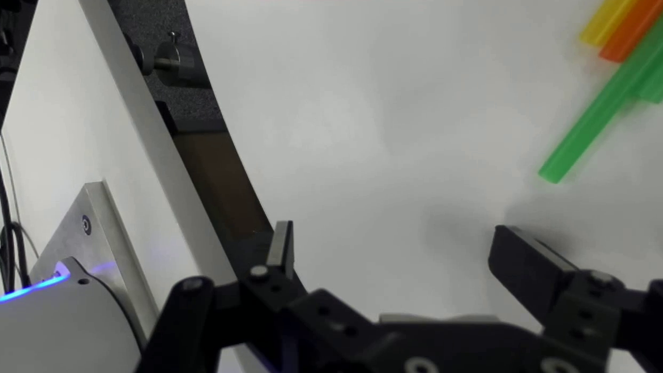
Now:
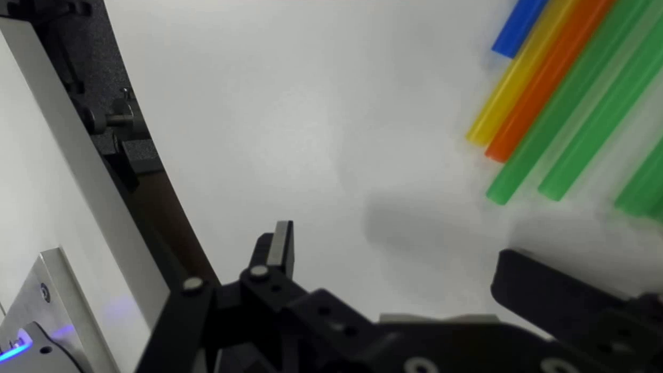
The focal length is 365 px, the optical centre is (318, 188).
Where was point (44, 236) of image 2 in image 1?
[87, 172]
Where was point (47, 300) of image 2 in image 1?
[87, 233]
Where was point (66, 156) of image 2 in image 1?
[119, 86]
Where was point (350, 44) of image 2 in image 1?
out of view
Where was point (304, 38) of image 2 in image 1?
out of view
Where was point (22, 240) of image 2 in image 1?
[63, 178]
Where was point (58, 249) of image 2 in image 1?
[102, 183]
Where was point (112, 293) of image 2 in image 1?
[156, 224]
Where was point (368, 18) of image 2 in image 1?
out of view
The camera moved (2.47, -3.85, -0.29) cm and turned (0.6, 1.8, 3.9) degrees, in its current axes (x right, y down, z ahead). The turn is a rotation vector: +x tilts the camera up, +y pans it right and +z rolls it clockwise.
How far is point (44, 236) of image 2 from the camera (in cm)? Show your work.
Same point in image 1: (87, 172)
Lens distortion: small
With the camera's turn undone = (87, 172) rotated by (-0.6, -1.8, -3.9) degrees = (70, 192)
Parallax in y = 192 - 236 = -44 px
Pixels from centre = 192 - 188 = 4 px
Depth = (focal length * move down - pixels from centre * move ahead) / parallax = (365 * (-3.85) - 4 * (-0.29)) / (-44) = (-1405.25 - (-1.16)) / (-44) = -1404.09 / (-44) = 31.9 cm
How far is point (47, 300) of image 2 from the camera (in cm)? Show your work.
Same point in image 1: (87, 233)
Lens distortion: small
With the camera's turn undone = (87, 233) rotated by (-0.6, -1.8, -3.9) degrees = (74, 254)
Parallax in y = 254 - 300 = -46 px
Pixels from centre = 254 - 188 = 66 px
Depth = (focal length * move down - pixels from centre * move ahead) / parallax = (365 * (-3.85) - 66 * (-0.29)) / (-46) = (-1405.25 - (-19.14)) / (-46) = -1386.11 / (-46) = 30.1 cm
